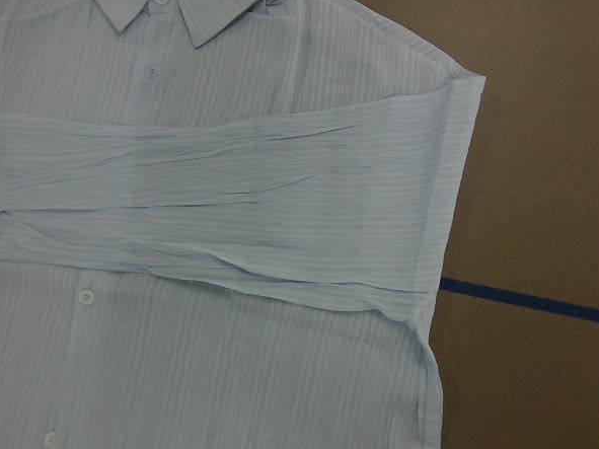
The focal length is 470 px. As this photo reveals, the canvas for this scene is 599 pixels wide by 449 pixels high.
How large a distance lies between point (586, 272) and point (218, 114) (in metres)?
0.318

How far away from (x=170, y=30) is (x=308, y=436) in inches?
13.59

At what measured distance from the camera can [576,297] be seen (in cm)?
35.9

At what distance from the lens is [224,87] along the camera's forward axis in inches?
15.30

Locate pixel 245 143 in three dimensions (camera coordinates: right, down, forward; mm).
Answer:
(-44, -66, 381)

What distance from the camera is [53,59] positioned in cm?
39.6

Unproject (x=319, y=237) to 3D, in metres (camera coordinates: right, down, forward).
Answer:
(0.016, 0.010, 0.369)

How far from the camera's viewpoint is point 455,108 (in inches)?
14.30

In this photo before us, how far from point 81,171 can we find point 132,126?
55 millimetres

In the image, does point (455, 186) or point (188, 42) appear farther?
point (188, 42)

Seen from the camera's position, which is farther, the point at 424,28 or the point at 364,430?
the point at 424,28

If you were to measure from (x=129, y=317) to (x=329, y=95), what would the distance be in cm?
23.9

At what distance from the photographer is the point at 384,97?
15.04 inches

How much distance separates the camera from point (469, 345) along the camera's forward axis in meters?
0.359

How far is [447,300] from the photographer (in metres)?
0.363

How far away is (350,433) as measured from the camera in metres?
0.354

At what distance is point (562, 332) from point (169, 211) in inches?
12.59

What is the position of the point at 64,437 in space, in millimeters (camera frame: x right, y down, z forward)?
(-180, 163, 361)

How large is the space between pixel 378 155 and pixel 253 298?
15.0cm

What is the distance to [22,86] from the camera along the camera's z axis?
39.4 centimetres

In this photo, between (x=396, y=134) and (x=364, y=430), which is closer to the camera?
(x=364, y=430)
